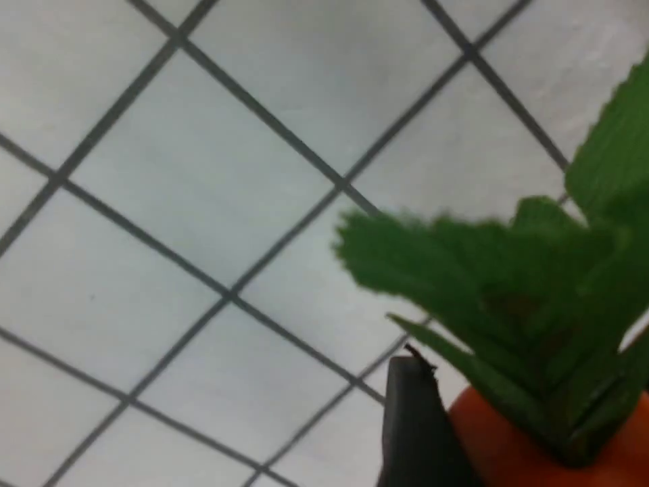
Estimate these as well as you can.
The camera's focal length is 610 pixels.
Depth to point [109, 274], please. Report lengths in cm. Number only.
15.4
Less than 6.3 cm between the lens and point [281, 93]? Return a boolean.
false
From where this photo was taken, how far away is point [445, 166] in cm? Number only.
16.6
Estimate how far point [445, 166] lies from point [109, 274] in the physical scene. Report lengths in cm. Number only.
9.3
Is point [473, 165] farther from the camera than point [46, 27], or is it the other way around?
point [473, 165]
How far away from the viewer does point [334, 185] sit in cm? Number only.
15.9
What is the true 3D distance from point [334, 185] to point [473, 165] in cm? Number only.
3.9
